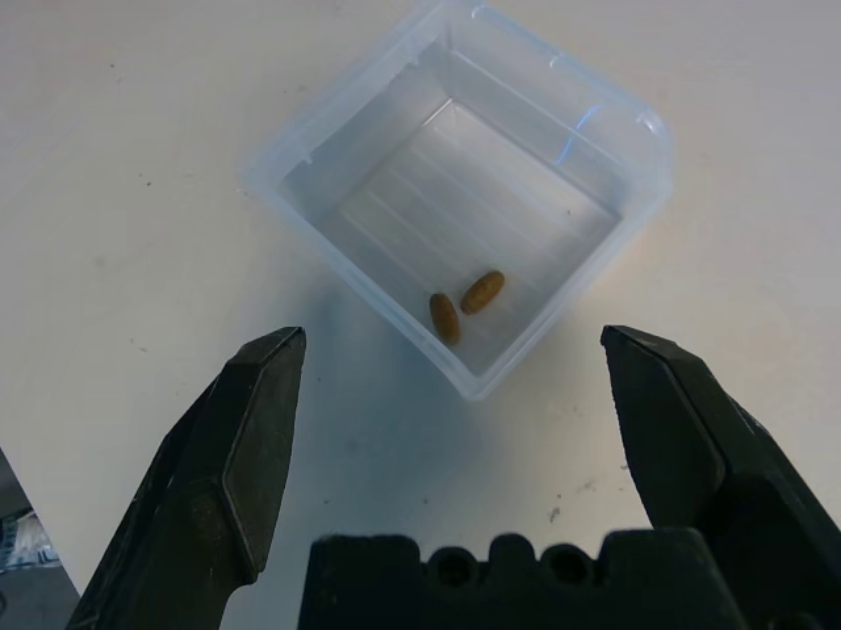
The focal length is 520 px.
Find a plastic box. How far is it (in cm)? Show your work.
Location: (461, 196)
Edge pixels: (356, 292), (578, 63)
Size in pixels = sqrt((578 - 356)**2 + (292 - 63)**2) = 319 px
Actual size ~ 11.7 cm
Distance from the camera = focal length * actual size / size in pixels = 520 * 11.7 / 319 = 19.1 cm
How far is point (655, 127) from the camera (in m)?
0.186
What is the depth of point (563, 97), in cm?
19.1
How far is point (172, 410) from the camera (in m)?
0.179
